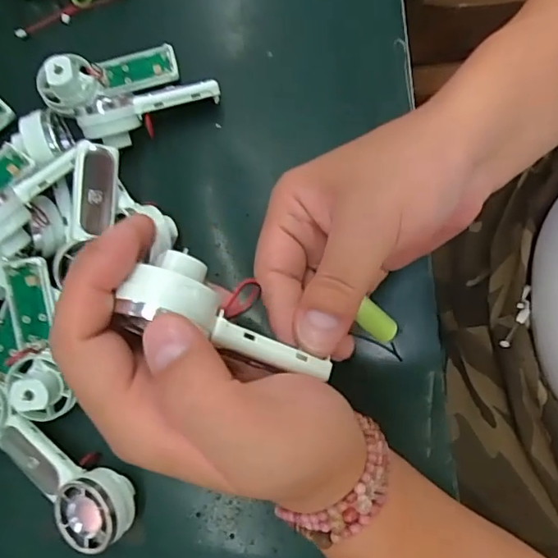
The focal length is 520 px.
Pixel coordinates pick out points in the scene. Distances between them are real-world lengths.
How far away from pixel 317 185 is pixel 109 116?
0.16 meters

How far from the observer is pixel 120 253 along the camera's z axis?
179 mm

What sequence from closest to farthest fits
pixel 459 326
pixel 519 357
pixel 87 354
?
pixel 87 354 < pixel 519 357 < pixel 459 326

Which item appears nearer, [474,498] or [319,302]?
[319,302]

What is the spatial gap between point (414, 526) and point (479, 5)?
57.2 cm

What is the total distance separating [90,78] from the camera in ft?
1.17

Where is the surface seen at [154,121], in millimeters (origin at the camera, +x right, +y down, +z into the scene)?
(-83, -106, 350)

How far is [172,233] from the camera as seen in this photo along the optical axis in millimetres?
327

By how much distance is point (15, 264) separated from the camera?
0.975 feet

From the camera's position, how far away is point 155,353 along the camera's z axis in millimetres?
166

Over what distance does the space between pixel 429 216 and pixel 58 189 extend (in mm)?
225

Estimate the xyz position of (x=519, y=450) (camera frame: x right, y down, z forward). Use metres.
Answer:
(0.195, 0.140, 0.426)

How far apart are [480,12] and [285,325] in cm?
53.6

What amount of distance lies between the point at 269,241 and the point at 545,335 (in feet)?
0.91

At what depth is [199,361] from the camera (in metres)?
0.16

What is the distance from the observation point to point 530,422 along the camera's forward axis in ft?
1.31

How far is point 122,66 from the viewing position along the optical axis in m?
0.37

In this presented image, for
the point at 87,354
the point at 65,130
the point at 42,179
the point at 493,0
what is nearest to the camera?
the point at 87,354

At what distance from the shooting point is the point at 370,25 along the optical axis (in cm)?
44.1

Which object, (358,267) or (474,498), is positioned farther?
(474,498)

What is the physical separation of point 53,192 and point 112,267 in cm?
17.7

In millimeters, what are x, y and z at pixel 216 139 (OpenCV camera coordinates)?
(-43, -95, 359)

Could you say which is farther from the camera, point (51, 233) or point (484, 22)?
point (484, 22)
